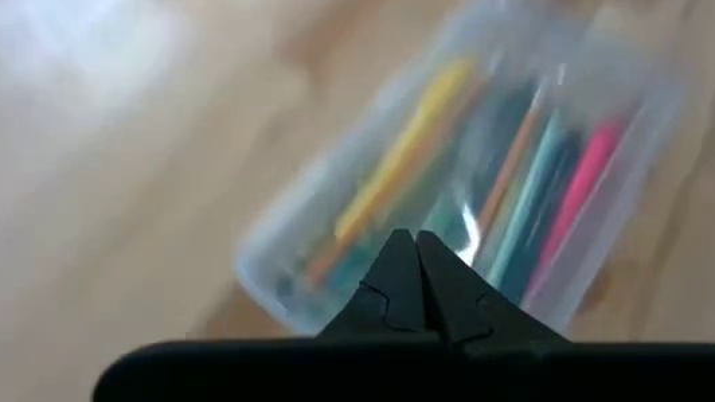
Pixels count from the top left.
tool tip to the yellow stick @ column 390, row 168, distance please
A) 135 millimetres
B) 85 millimetres
C) 53 millimetres
D) 33 millimetres
A) 135 millimetres
tool tip to the pink pen @ column 581, row 190, distance please
A) 166 millimetres
B) 341 millimetres
A) 166 millimetres
